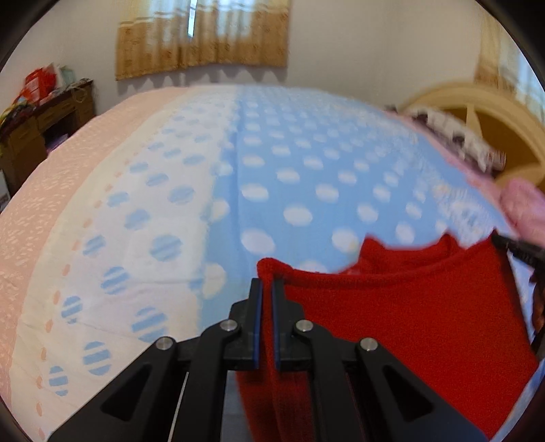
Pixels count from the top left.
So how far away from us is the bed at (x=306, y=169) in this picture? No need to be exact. 28 cm.
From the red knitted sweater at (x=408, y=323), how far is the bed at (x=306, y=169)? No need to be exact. 23 cm.
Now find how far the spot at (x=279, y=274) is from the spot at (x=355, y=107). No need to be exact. 85 cm.
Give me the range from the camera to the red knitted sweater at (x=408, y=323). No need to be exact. 13 cm.
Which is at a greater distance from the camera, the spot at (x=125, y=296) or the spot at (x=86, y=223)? The spot at (x=86, y=223).
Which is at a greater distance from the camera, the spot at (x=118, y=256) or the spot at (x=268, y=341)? The spot at (x=118, y=256).
